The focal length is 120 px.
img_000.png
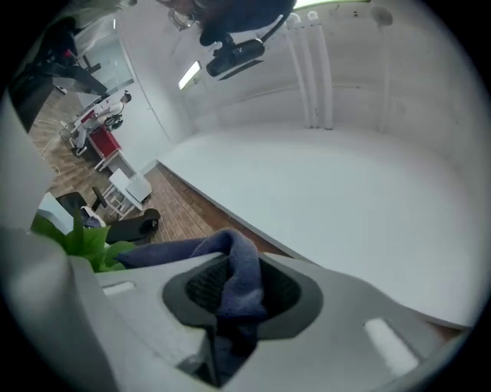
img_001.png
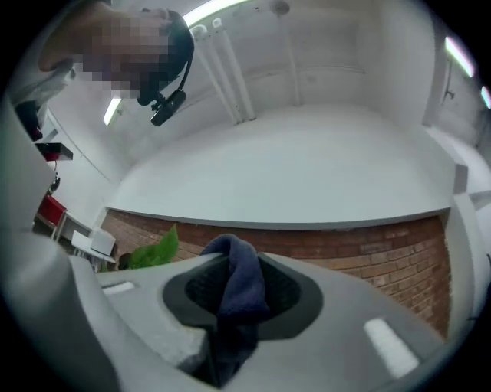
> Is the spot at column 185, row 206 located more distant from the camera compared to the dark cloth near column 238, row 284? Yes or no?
yes
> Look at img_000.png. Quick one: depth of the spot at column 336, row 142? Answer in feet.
approximately 2.7 feet
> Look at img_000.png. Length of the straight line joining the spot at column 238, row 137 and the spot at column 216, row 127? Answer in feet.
approximately 5.4 feet
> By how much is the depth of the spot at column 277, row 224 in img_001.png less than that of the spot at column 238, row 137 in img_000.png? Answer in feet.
3.5 feet
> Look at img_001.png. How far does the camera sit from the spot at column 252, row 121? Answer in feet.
approximately 4.2 feet
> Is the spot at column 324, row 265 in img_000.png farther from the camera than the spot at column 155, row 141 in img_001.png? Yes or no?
no
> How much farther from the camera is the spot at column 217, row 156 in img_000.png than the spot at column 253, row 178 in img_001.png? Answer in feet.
1.9 feet
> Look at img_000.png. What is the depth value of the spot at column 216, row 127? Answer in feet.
approximately 9.0 feet
